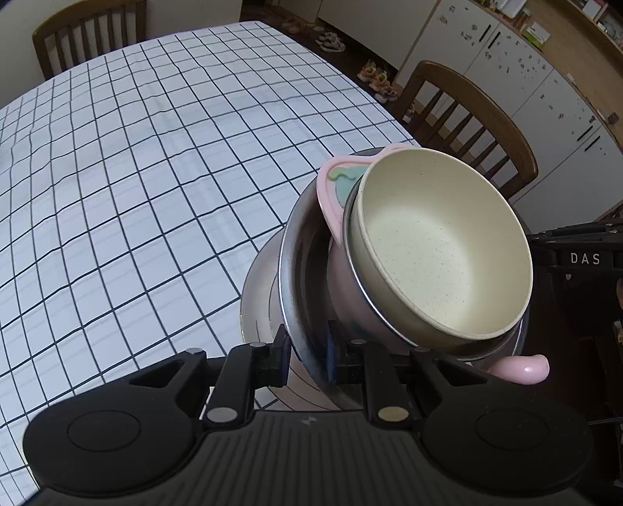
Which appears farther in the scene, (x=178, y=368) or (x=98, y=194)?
(x=98, y=194)

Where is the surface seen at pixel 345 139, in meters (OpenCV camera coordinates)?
(0.053, -0.173, 0.391)

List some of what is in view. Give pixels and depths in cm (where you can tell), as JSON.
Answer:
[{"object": "round ear", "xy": [522, 370]}, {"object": "steel bowl", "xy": [296, 273], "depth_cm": 14.7}, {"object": "cream bowl", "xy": [440, 249], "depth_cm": 17.4}, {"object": "steel plate", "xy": [257, 304], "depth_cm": 23.6}]

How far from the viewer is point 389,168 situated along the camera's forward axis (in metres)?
0.157

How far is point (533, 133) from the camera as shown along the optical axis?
1237 mm

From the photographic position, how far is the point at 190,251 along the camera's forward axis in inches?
10.56

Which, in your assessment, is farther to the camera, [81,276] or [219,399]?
[81,276]

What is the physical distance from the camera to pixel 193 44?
1.385ft

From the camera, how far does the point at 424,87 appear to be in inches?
65.55

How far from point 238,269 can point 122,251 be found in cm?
12.2

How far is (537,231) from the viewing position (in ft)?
4.952

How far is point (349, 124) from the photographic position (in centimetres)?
40.8

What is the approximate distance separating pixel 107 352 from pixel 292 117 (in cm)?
37.1

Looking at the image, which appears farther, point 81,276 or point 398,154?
point 81,276

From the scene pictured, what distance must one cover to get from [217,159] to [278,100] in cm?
15.4

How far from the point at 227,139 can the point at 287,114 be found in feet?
0.336

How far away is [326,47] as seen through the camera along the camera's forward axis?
6.284 ft

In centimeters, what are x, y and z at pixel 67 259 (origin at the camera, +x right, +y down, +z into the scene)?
(-25.1, -0.1, 22.6)
